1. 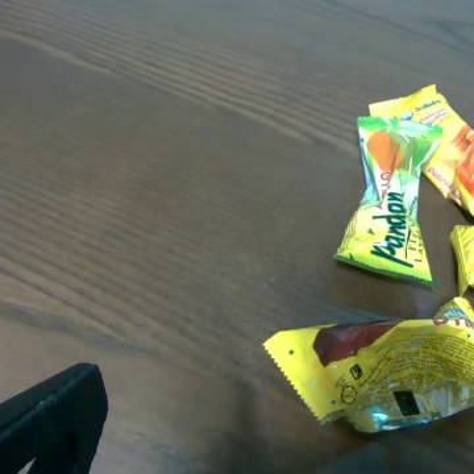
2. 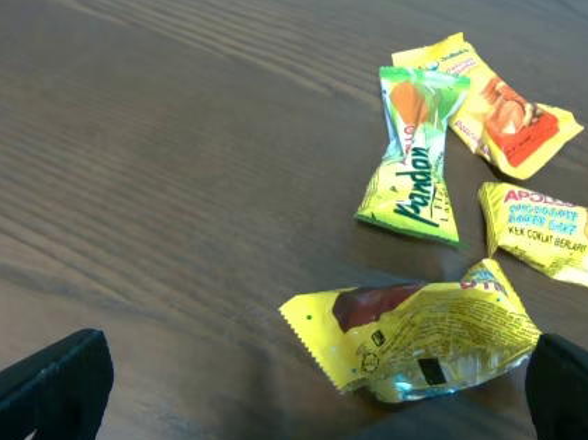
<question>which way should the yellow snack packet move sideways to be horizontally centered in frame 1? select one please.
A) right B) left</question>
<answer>B</answer>
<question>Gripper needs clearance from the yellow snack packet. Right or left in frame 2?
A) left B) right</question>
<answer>A</answer>
